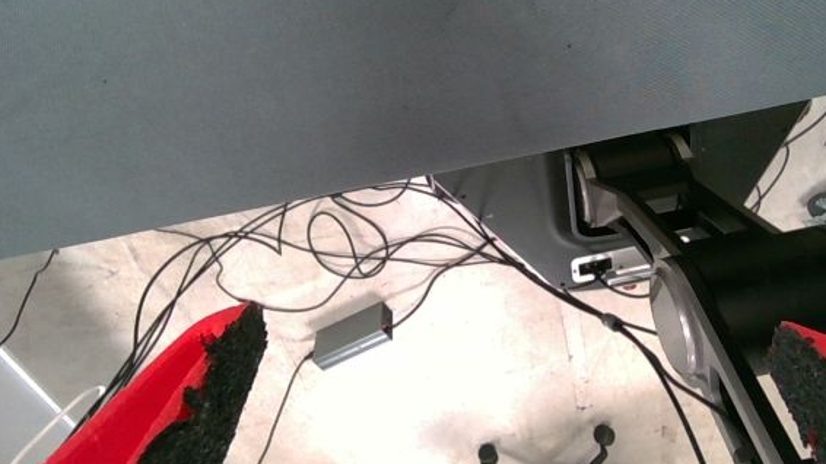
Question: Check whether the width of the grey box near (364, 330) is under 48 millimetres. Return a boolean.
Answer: false

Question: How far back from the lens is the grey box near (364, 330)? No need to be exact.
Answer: It's roughly 142 centimetres from the lens.

